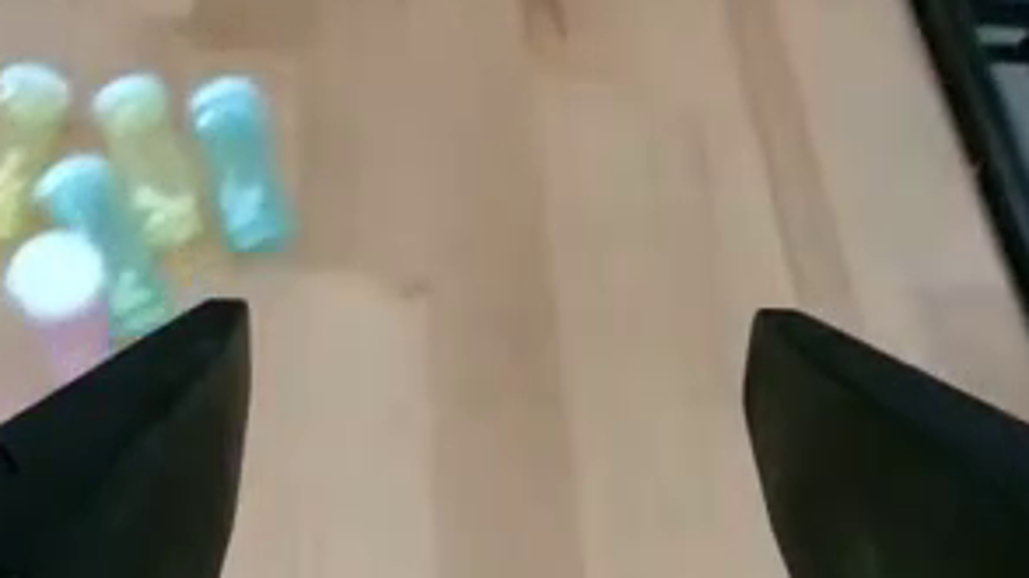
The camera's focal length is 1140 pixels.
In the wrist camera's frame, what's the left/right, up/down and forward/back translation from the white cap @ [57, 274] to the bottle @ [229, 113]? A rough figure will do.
4 cm to the right, 5 cm up, 9 cm forward.

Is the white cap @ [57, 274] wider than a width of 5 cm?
Nope.

